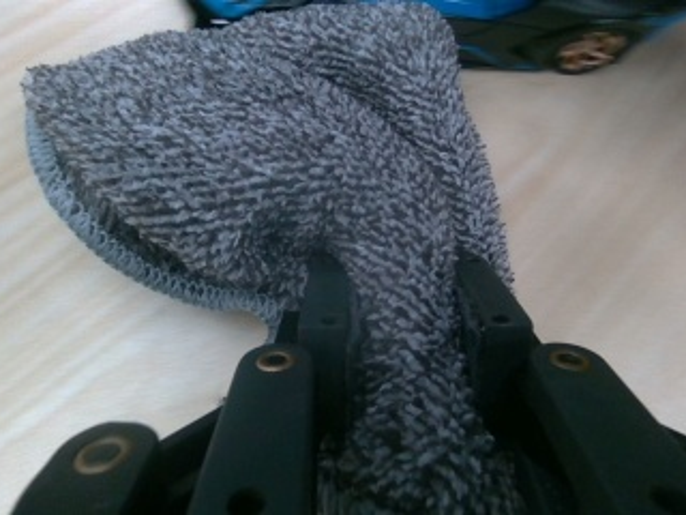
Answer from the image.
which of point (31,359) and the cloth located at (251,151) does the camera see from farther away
Point (31,359) sits farther back.
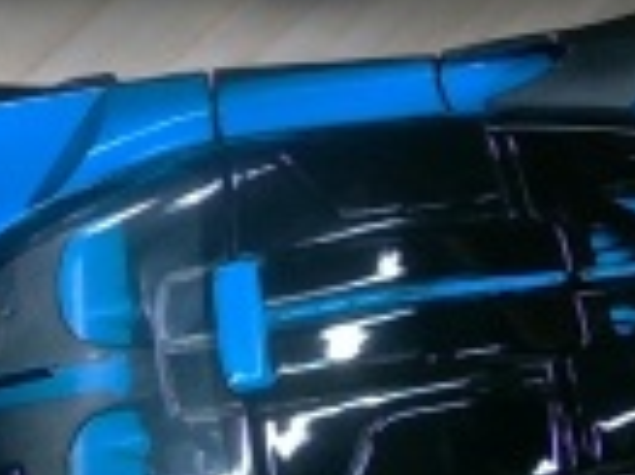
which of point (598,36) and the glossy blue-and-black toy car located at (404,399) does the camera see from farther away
Point (598,36) sits farther back.
